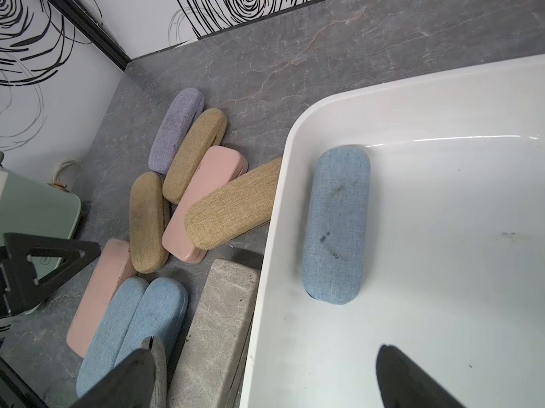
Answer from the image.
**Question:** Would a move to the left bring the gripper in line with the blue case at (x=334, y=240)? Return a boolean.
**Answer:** False

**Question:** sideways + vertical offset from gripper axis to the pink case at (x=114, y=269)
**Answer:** The gripper should go 23.7 centimeters to the left and 14.9 centimeters down.

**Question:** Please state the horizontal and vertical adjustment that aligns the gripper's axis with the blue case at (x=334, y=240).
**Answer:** To center the blue case at (x=334, y=240) on the tool axis, the gripper moves 6.7 centimeters to the right and 3.8 centimeters down.

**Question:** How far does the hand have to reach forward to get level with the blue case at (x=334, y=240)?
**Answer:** Roughly 14.7 centimeters.

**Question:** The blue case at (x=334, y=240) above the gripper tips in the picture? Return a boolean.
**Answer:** True.

